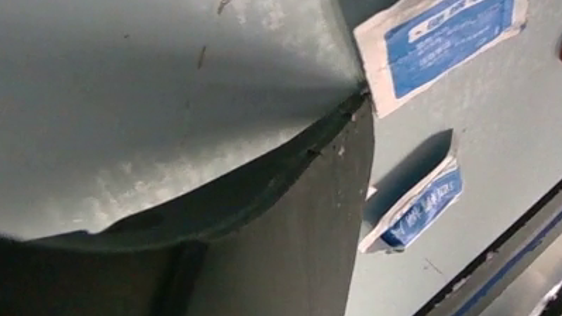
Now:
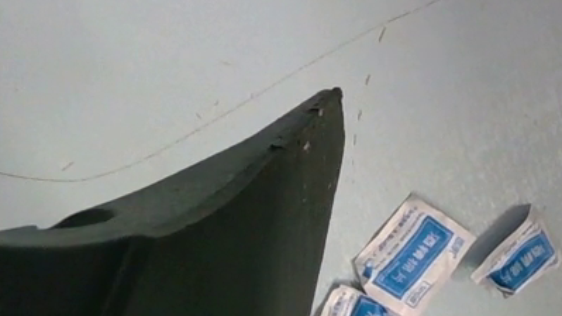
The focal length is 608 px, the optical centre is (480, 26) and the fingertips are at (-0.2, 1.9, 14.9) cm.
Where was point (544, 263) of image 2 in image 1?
[447, 203]
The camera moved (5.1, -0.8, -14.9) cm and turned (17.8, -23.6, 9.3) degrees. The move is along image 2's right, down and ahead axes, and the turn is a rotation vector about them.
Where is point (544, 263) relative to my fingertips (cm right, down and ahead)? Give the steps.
Match in image 1: (447, 203)
Lens distortion: small
Corrected for the turn = (447, 203) rotated by (-17.8, 23.6, -9.3) degrees = (782, 446)
Shift in x = 782 - 544 = 238 px
Pixels from centre = 782 - 480 = 302 px
Depth = (focal length · move right - pixels from centre · move ahead) / shift = (608 · 5.1 - 302 · (-14.9)) / 238 = (3100.8 - (-4499.8)) / 238 = 7600.6 / 238 = 31.9 cm
Right of the camera = (x - centre x) · depth / focal length = (544 - 480) · 31.9 / 608 = 3.4 cm
Down from the camera = (y - centre y) · depth / focal length = (263 - 26) · 31.9 / 608 = 12.4 cm
Offset = (right, down, depth) - fingertips = (3.4, 12.4, 31.9) - (-0.2, 1.9, 14.9) = (3.6, 10.5, 17.0) cm
If I closed now, would that point be between the fingertips? no
